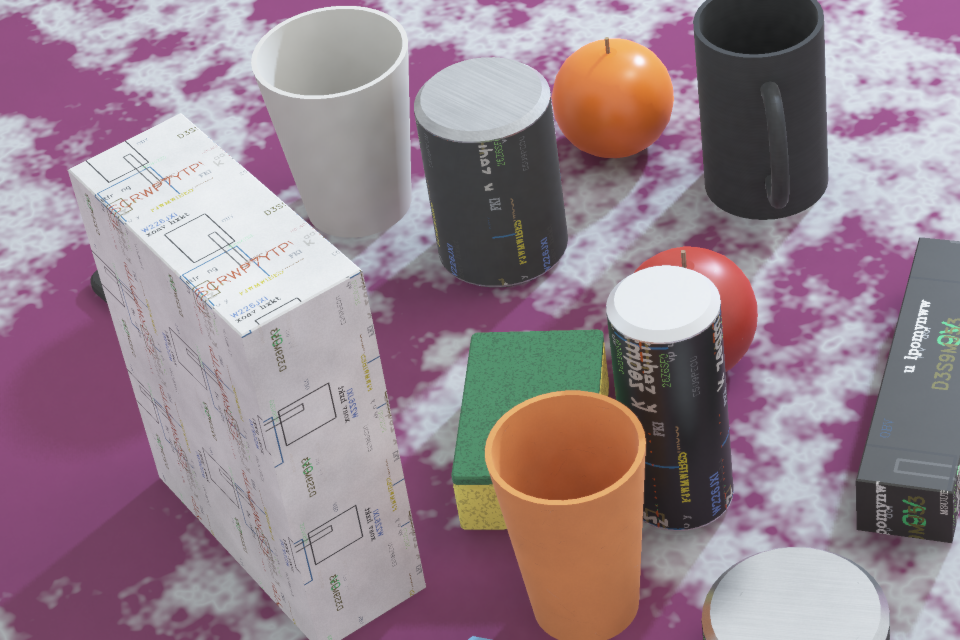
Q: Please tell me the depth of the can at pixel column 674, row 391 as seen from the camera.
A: 1.10 meters.
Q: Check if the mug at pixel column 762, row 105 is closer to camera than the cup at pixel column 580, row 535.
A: No.
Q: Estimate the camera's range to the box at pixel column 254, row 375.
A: 1.02 meters.
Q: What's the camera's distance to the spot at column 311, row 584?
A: 1.11 meters.
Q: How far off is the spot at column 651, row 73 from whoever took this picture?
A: 1.36 meters.
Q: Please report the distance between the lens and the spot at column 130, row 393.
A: 1.29 meters.
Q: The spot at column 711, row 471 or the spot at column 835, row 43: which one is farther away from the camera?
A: The spot at column 835, row 43.
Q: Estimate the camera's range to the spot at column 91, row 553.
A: 1.20 meters.
